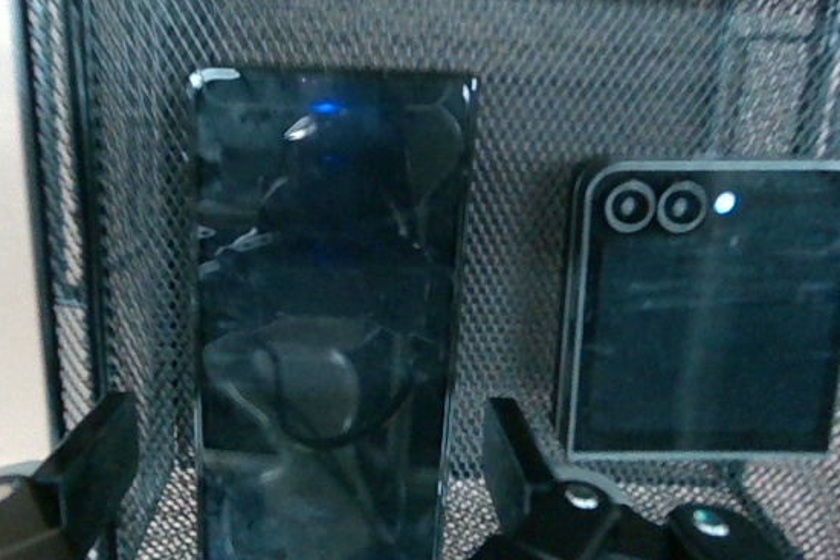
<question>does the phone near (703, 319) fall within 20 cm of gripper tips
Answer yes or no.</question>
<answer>yes</answer>
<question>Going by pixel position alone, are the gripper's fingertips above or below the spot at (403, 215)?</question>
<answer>below</answer>
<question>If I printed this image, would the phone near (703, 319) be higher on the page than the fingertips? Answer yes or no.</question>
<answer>yes</answer>
